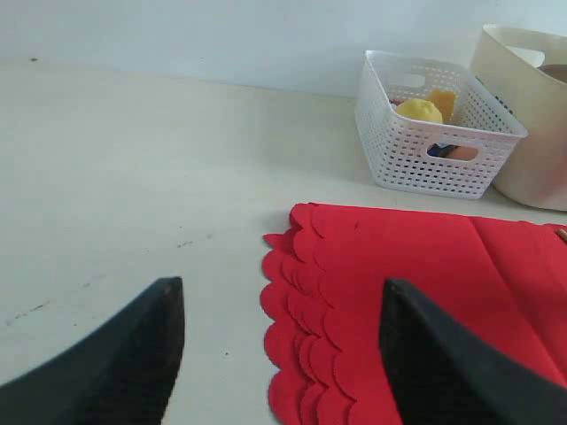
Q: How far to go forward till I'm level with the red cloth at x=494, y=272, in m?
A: 0.244 meters
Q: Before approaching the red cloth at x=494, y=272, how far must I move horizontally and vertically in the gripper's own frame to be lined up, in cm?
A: Right: 19.0 centimeters and down: 13.3 centimeters
